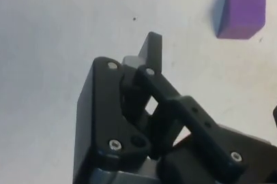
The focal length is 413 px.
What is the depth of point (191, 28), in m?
0.361
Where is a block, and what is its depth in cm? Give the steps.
Position in the image: (242, 4)
Edge pixels: (224, 4), (265, 7)
Size in the image = sqrt((265 - 224)**2 + (7 - 4)**2) = 41 px
True size ~ 3.3 cm
Depth = focal length * true size / size in the image = 413 * 3.3 / 41 = 33.2 cm
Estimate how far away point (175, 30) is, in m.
0.361
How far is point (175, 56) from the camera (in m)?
0.379
